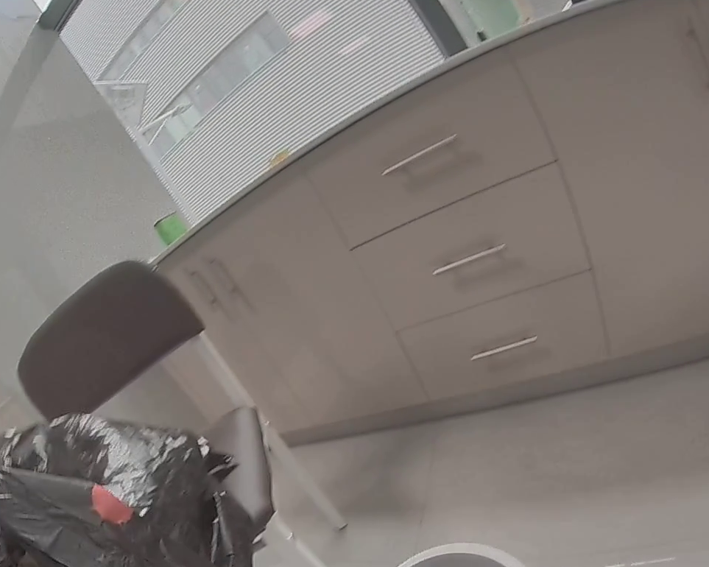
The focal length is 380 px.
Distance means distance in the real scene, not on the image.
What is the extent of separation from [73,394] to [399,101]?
2.737 ft

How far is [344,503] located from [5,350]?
3.406ft

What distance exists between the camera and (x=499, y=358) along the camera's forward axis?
87.4 centimetres

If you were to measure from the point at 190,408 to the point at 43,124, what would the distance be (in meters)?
1.212

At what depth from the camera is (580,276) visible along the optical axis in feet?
2.453

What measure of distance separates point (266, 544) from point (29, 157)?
1.431 m

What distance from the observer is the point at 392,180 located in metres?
0.777

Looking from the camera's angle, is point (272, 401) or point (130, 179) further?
point (130, 179)

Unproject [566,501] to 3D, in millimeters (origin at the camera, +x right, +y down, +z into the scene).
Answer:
(443, 399, 640)

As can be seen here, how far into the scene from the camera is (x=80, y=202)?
1162 millimetres

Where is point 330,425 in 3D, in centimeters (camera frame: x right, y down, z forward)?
(-6.7, 44.3, 114.5)

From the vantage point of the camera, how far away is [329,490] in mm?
983

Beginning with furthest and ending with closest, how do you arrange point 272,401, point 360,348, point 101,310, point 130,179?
1. point 130,179
2. point 272,401
3. point 360,348
4. point 101,310

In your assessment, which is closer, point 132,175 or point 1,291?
point 1,291

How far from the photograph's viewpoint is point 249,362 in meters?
1.087

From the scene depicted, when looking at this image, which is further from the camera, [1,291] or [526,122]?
[1,291]

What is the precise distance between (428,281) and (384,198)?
7.85 inches

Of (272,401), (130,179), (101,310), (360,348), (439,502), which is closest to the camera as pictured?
(101,310)

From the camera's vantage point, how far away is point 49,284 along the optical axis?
0.951 metres

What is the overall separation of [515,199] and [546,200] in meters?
0.058

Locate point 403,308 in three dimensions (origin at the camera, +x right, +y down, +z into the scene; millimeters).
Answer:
(112, 56, 889)

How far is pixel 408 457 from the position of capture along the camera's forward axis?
975 millimetres

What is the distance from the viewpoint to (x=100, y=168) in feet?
4.228
